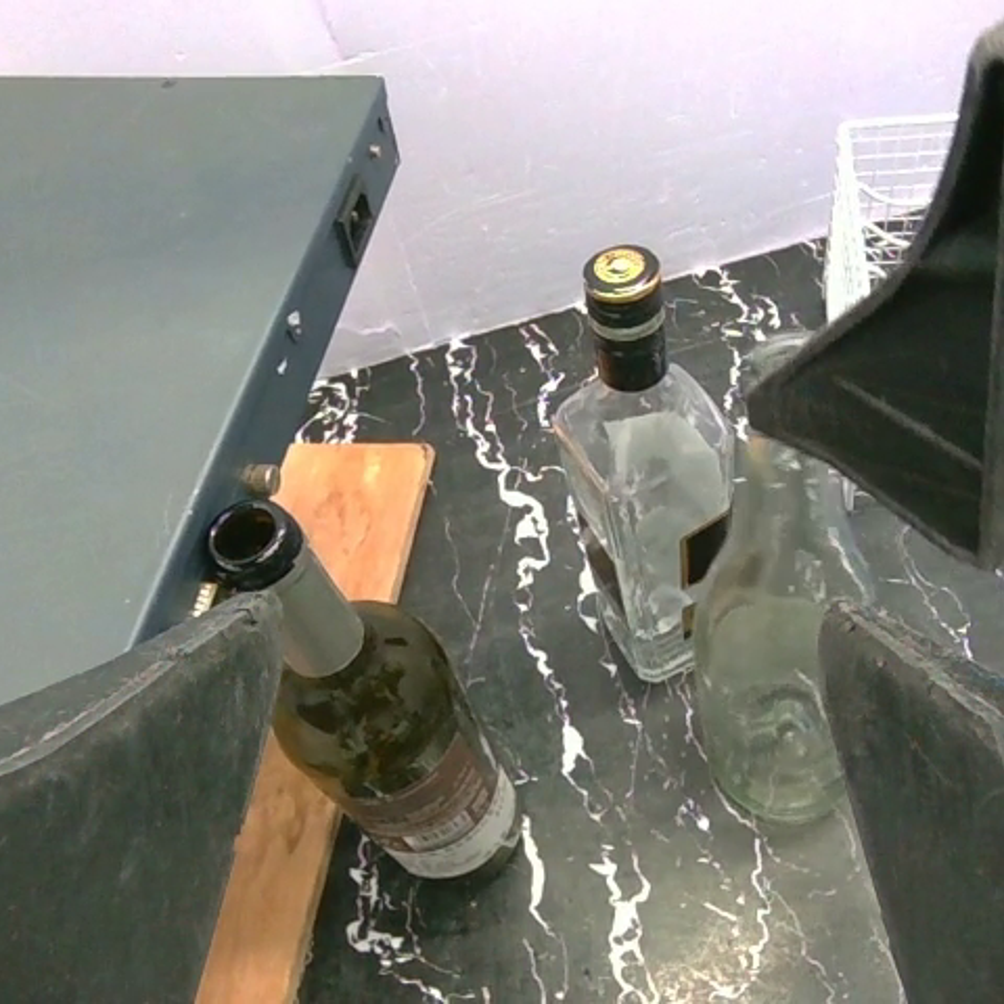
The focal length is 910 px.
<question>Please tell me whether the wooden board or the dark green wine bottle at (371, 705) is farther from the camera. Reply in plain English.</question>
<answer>The wooden board, I'd say.</answer>
